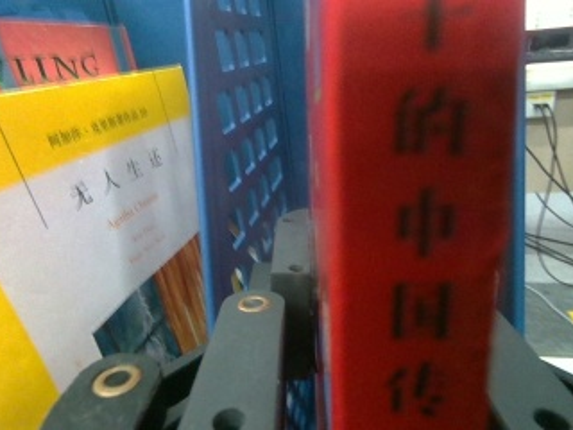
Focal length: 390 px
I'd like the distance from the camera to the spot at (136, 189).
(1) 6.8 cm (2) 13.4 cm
(2) 13.4 cm

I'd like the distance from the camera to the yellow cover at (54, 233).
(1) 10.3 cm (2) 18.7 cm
(1) 10.3 cm

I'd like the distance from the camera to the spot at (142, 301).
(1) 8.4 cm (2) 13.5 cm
(2) 13.5 cm

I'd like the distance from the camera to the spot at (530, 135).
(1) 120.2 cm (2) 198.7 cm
(1) 120.2 cm

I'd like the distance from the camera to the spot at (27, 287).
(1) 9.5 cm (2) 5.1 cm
(1) 9.5 cm

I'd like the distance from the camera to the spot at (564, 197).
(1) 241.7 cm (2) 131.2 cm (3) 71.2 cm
(2) 131.2 cm

